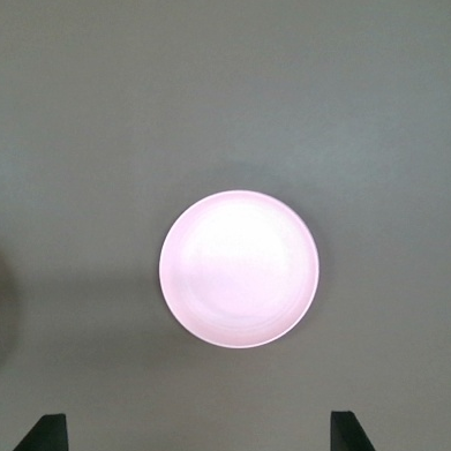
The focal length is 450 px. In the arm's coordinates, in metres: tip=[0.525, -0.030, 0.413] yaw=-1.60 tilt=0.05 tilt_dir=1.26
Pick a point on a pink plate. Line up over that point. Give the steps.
Pink plate: pixel (240, 255)
Spot straight below the gripper: (234, 272)
Error right in the picture: about 0.008 m
Error up in the picture: about 0.021 m
Picture right, in the arm's axes = (cos(yaw), sin(yaw)) = (cos(-1.60), sin(-1.60)) = (-0.029, -1.000)
Picture up, in the arm's axes = (-sin(yaw), cos(yaw)) = (1.000, -0.029)
Move = error right * picture right + error up * picture up = 0.008 * (-0.029, -1.000) + 0.021 * (1.000, -0.029) = (0.021, -0.009) m
Target = tip + move = (0.525, -0.030) + (0.021, -0.009) = (0.546, -0.039) m
Length of the move = sqrt(0.021^2 + (-0.009)^2) = 0.023 m
Lined up to begin with (within 0.02 m)? 0.023 >= 0.02, so no
